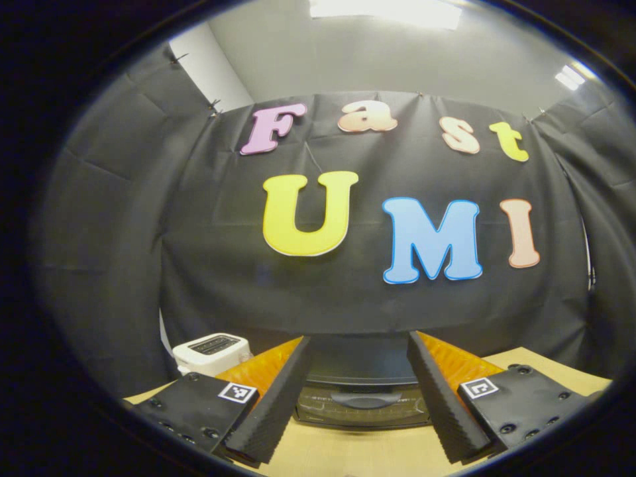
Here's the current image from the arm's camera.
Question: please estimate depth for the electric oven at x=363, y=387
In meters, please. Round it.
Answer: about 0.26m

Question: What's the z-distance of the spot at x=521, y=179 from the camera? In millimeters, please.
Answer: about 600mm

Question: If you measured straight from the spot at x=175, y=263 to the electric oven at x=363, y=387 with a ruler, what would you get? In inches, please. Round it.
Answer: about 34in

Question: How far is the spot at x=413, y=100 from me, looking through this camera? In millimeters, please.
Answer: about 783mm

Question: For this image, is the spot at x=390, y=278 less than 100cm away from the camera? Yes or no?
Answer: yes

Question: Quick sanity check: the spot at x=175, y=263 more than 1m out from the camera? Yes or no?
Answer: no

